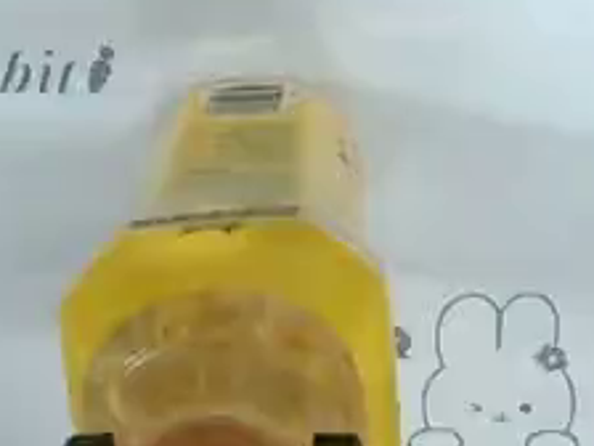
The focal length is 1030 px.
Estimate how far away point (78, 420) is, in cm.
17.4
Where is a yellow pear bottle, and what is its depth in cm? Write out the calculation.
Position in the image: (229, 325)
Edge pixels: (73, 402), (393, 354)
Apparent size = sqrt((393 - 73)**2 + (402 - 354)**2) = 324 px
Real size ~ 5.8 cm
Distance = focal length * real size / apparent size = 1030 * 5.8 / 324 = 18.4 cm
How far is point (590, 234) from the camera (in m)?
0.342
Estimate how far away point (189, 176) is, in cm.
24.1
